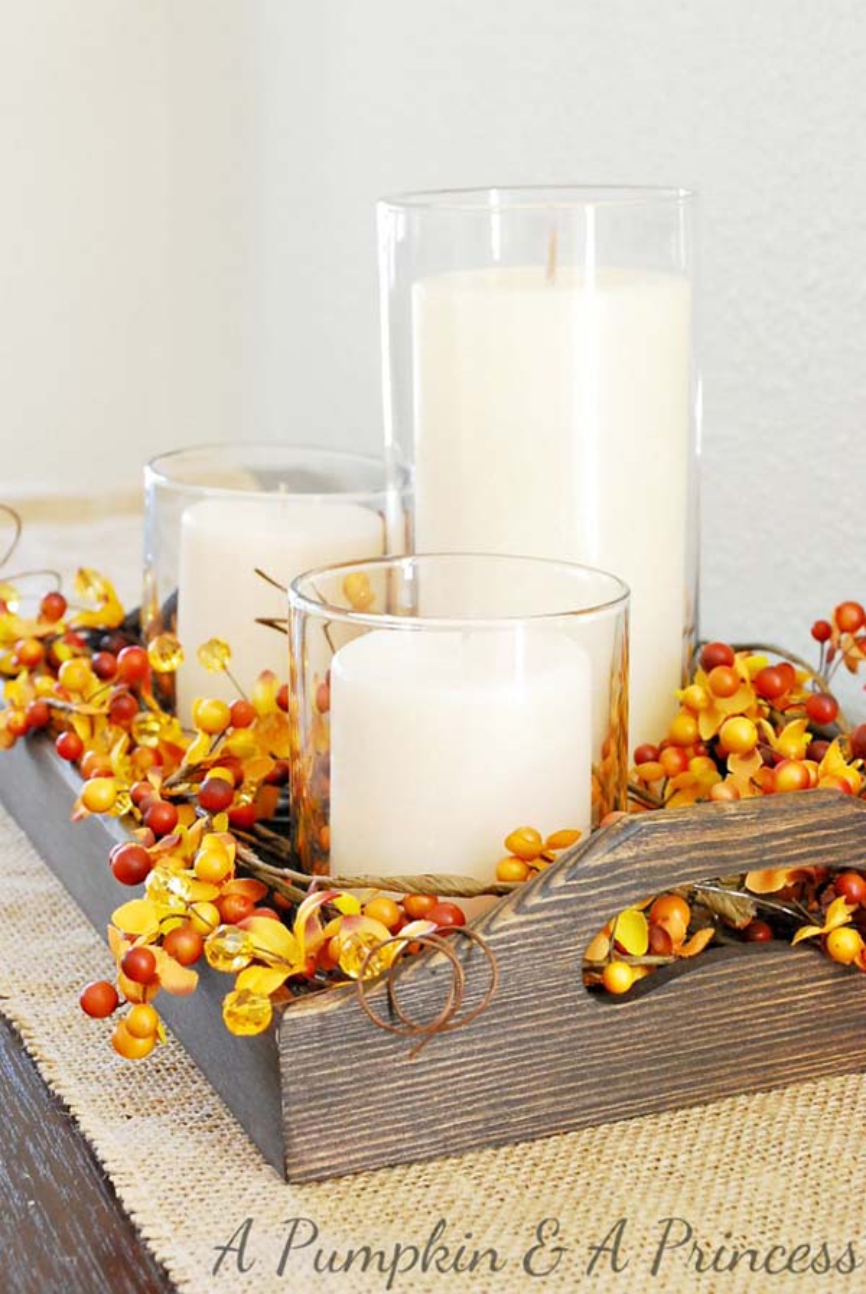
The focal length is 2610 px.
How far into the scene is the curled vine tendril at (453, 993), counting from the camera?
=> About 716 mm
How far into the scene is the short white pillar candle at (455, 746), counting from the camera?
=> About 761 mm
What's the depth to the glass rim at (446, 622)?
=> About 749 mm
